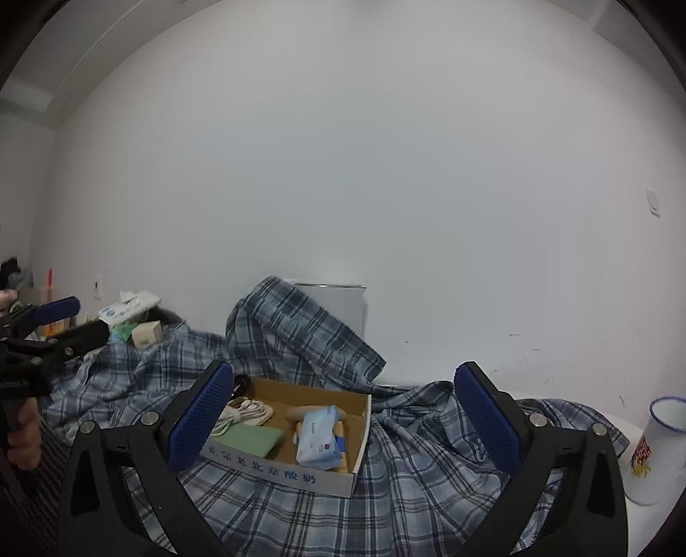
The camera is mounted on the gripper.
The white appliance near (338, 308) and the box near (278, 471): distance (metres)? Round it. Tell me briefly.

Around 0.28 m.

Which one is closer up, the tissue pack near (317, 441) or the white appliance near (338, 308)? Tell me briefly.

The tissue pack, by the look of it.

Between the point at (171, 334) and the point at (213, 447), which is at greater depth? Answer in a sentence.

The point at (171, 334) is the farther one.

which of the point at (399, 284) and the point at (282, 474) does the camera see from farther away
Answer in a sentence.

The point at (399, 284) is deeper.

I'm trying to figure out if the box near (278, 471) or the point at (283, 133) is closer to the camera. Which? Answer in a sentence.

The box near (278, 471) is closer.

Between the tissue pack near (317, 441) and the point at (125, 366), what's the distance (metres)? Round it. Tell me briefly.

Roughly 0.42 m.

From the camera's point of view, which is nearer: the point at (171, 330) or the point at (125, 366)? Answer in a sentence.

The point at (125, 366) is closer to the camera.

